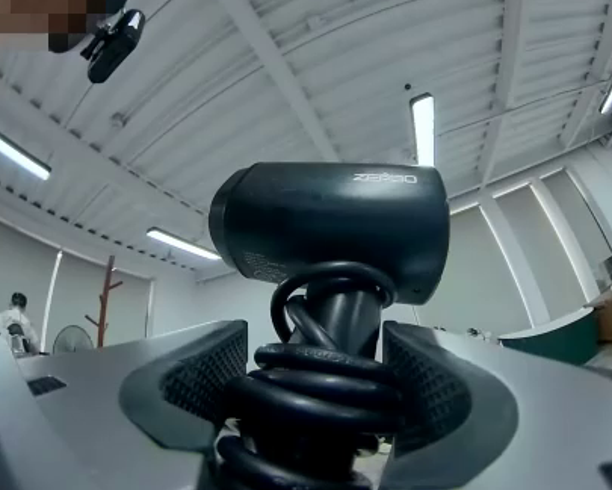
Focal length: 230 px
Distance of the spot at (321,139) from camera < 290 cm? yes
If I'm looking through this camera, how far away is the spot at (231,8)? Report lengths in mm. 970 mm
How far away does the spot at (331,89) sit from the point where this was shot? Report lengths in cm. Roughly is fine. 191 cm
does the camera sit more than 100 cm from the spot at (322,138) yes
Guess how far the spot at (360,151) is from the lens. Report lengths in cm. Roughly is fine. 276 cm
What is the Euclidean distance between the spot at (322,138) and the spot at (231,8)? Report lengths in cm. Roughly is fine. 142 cm
